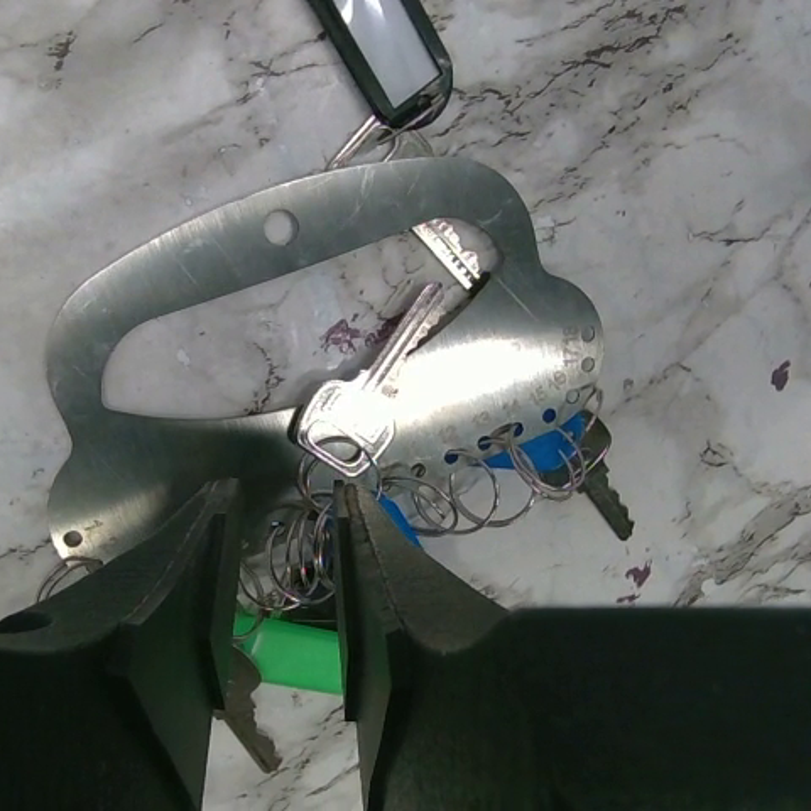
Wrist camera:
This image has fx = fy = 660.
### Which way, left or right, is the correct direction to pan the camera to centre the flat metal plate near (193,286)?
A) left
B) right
A) left

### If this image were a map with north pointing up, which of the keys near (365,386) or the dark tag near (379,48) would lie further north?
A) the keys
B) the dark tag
B) the dark tag

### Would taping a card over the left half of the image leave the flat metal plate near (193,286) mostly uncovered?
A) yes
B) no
B) no

